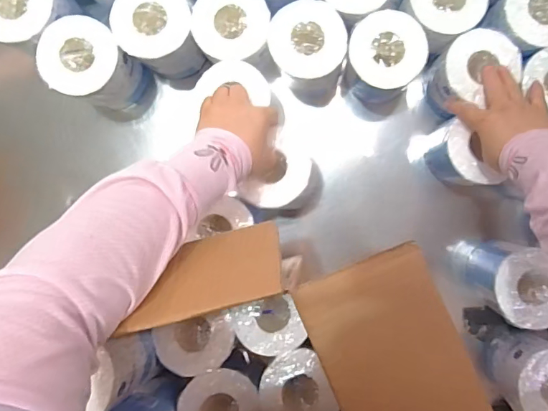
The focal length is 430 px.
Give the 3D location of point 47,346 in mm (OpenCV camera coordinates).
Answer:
(-124, 78, 263)

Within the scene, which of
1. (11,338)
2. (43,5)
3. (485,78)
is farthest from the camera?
(43,5)

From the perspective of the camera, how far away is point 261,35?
1.765 feet

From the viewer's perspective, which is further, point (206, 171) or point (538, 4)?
point (538, 4)

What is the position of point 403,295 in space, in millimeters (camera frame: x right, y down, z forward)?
(96, 66, 315)

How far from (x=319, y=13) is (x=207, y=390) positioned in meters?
0.486

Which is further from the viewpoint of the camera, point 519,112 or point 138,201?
point 519,112

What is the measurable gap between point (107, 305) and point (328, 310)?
157 mm

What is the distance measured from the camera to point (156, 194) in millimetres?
365

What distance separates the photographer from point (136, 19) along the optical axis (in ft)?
1.810

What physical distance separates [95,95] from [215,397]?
0.404 m

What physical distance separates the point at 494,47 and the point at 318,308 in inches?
16.50

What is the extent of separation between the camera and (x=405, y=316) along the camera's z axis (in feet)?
1.033

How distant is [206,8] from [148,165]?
270 mm

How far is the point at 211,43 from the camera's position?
54.5 centimetres

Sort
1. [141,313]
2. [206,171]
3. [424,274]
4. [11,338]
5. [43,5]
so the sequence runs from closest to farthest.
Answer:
1. [11,338]
2. [424,274]
3. [141,313]
4. [206,171]
5. [43,5]

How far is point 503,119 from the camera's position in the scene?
0.459 m

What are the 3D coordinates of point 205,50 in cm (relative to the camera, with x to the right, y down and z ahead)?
(-8.5, -19.8, 54.7)

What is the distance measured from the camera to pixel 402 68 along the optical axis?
0.520 m

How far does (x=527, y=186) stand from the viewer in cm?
40.2

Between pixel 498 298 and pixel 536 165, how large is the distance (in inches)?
8.04

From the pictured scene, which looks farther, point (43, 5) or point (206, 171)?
point (43, 5)

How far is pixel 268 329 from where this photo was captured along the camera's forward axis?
21.06 inches
